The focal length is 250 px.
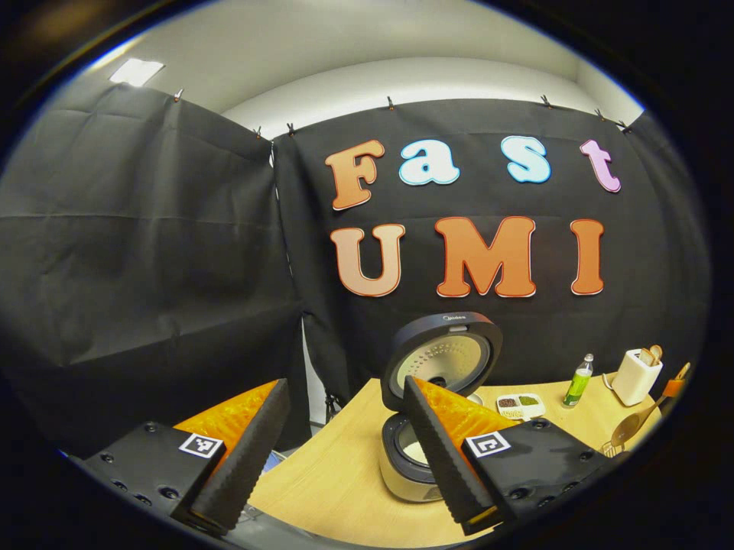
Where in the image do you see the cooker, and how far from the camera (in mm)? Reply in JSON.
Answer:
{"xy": [409, 459], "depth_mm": 291}

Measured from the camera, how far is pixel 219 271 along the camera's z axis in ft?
2.383

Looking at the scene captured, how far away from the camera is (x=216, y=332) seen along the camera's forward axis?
25.99 inches

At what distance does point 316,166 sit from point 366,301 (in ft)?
2.470

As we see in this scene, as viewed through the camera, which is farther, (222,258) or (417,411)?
(222,258)

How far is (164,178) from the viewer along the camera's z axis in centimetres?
52.7

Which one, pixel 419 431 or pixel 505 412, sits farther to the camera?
pixel 505 412

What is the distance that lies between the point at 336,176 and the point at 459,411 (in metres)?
1.088

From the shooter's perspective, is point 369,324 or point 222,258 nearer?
point 222,258

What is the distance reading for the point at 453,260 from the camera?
2.701 feet

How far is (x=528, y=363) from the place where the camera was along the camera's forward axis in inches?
27.87

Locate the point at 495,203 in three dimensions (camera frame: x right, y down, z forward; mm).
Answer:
(458, -284, 749)

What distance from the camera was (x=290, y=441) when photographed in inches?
41.02

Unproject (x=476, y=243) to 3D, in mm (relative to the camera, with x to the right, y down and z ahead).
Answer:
(383, -124, 784)

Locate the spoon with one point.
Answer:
(631, 426)

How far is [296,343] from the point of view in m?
1.080

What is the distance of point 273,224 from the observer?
1.068 meters

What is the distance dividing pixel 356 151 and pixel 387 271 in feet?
2.019

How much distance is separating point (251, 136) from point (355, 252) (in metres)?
0.893
